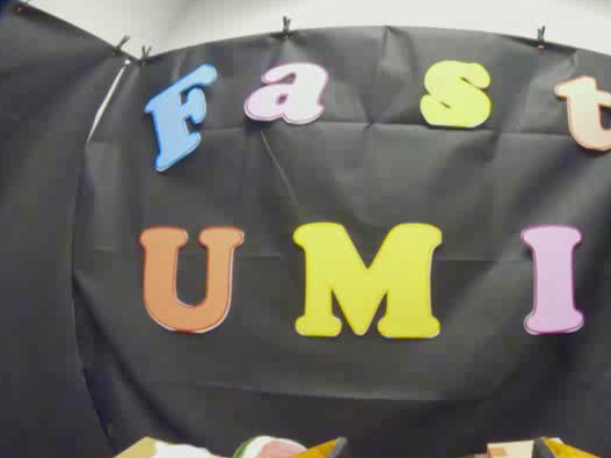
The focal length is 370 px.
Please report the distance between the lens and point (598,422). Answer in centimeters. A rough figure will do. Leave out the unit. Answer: 61
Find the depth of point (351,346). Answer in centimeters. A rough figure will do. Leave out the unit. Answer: 85
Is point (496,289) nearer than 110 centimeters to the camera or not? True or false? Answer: True
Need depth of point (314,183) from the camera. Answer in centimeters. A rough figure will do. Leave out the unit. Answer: 97
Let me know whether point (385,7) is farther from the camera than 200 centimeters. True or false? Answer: False
